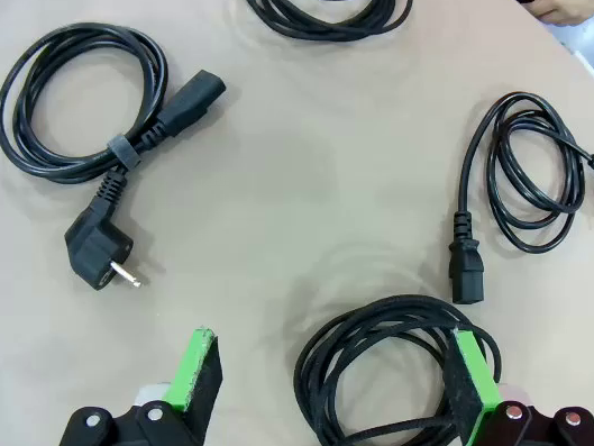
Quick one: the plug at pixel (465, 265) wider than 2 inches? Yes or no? no
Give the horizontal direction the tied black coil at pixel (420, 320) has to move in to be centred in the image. left
